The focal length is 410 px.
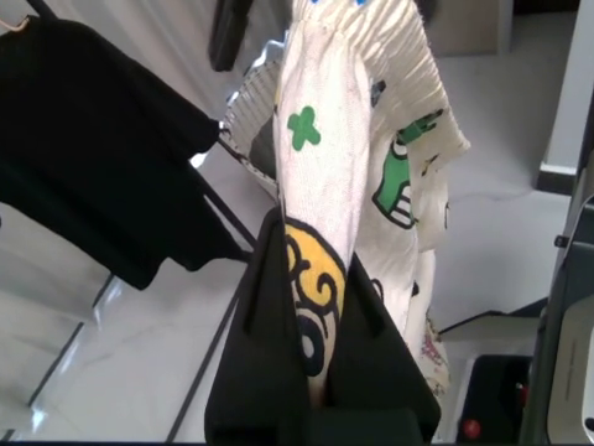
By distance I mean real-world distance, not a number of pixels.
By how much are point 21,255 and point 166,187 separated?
0.87 metres

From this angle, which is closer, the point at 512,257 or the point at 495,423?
the point at 495,423

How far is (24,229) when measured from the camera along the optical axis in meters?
1.27

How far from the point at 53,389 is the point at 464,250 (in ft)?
4.79

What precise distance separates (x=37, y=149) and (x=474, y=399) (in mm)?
869

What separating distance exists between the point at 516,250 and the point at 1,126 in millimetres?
1179

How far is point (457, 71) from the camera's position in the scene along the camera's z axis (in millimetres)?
1502

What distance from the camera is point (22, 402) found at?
51.91 inches

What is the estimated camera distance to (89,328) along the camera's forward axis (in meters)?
1.45

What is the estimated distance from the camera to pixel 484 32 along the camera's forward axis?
56.73 inches

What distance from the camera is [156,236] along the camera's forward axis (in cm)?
85.4

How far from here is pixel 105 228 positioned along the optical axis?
813 mm

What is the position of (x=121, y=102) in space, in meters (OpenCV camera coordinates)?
(-0.269, -0.186, 0.595)

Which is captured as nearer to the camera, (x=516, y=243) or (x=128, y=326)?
(x=516, y=243)

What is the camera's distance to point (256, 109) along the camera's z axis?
1.23 m

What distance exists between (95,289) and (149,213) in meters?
0.90

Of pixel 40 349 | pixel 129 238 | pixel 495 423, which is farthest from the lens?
pixel 40 349

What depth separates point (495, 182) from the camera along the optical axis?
122.5cm

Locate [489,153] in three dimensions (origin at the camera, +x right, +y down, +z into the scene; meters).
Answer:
(0.590, -0.215, 1.283)

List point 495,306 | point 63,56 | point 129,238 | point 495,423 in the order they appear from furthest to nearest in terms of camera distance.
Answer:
point 495,306
point 129,238
point 495,423
point 63,56

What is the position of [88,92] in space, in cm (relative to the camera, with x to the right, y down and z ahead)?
(-30.8, -19.3, 56.6)

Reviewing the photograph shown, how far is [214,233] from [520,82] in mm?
1147

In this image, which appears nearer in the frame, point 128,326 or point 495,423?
point 495,423
